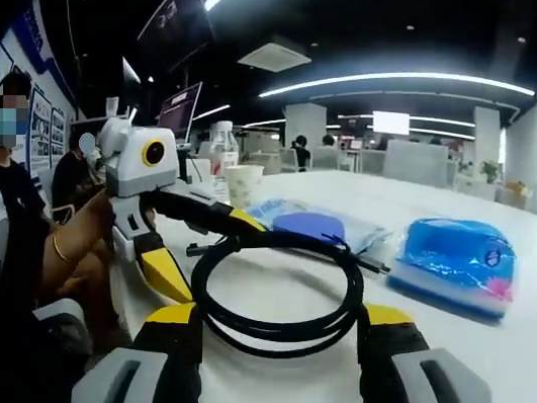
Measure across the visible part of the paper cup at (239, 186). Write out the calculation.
Real size ≈ 5.6 cm
Opposite edges: (228, 186), (259, 186)
Apparent size = 259 - 228 = 31 px
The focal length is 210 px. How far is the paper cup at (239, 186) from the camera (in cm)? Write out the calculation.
Distance = focal length × real size / apparent size = 210 × 5.6 / 31 = 37.9 cm
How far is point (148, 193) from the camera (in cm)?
20.2
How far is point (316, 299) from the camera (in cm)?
17.2
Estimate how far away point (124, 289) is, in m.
0.163
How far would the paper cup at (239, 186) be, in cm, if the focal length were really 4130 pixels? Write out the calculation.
Distance = focal length × real size / apparent size = 4130 × 5.6 / 31 = 746.1 cm
